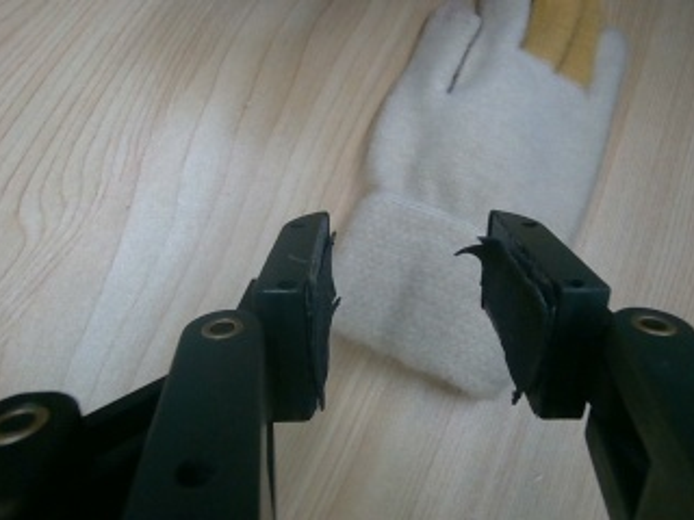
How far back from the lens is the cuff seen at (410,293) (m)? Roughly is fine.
Somewhere near 0.16m.

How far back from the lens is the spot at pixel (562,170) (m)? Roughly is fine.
Somewhere near 0.18m.

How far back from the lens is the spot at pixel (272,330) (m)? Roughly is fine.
Somewhere near 0.08m.

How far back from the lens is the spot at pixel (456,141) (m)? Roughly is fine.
Somewhere near 0.17m.

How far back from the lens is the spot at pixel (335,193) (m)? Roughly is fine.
Somewhere near 0.19m.

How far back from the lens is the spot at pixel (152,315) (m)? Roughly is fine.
Somewhere near 0.17m.

